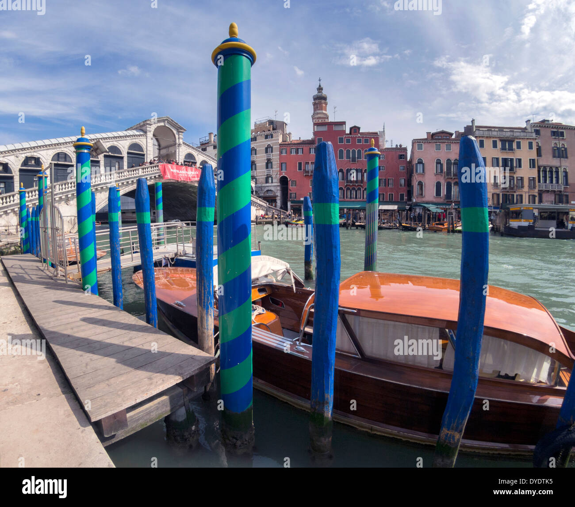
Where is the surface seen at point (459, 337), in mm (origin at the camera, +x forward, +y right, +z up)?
(2465, 1293, -629)

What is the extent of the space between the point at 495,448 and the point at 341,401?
55.7 inches

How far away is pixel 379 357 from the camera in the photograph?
11.2 feet

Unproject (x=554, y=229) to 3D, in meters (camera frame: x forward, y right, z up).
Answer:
(27.30, 22.27, 2.03)

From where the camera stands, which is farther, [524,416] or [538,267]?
[538,267]

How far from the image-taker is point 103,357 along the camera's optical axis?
314cm

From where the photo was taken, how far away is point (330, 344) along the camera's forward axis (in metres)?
2.78

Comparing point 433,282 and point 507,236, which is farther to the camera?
point 507,236

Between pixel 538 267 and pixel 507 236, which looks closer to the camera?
pixel 538 267

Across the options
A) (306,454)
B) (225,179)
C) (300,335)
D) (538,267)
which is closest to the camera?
(225,179)

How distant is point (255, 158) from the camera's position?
44.5 m

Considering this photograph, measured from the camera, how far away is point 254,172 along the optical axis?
4491cm

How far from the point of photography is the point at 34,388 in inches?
108

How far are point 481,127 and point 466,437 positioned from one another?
42341 mm

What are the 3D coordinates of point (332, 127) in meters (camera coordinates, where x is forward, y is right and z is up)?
(39.34, 5.39, 15.19)

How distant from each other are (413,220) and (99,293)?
36085 mm

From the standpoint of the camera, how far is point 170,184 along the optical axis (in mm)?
29141

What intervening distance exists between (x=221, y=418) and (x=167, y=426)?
25.1 inches

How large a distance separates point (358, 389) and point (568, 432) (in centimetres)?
161

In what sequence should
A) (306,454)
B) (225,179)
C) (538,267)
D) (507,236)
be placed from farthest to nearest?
(507,236) → (538,267) → (306,454) → (225,179)

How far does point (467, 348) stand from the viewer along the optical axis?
2436 mm

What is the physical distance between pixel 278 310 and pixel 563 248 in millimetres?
22542

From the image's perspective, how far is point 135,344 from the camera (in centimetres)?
345
